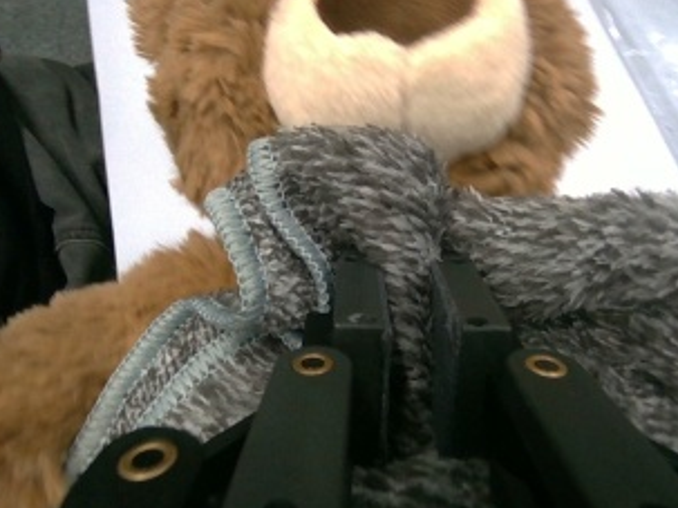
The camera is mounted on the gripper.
Along the viewing direction, how far away is the point at <251, 258>? 10.2 centimetres.
Along the viewing direction, how far away is the point at <303, 151>? 10.8 centimetres.
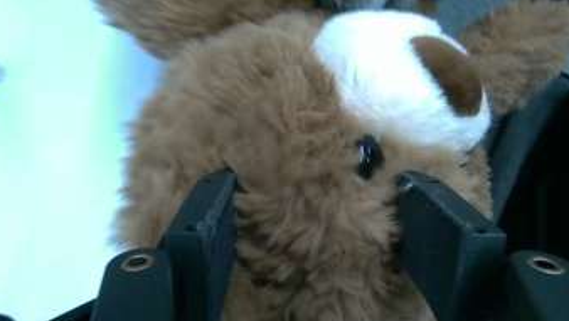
Along the viewing direction, how far away is the point at <305, 54>? 10.6 centimetres.
Along the viewing direction, how far away is the point at <2, 111>? 23.0 centimetres.
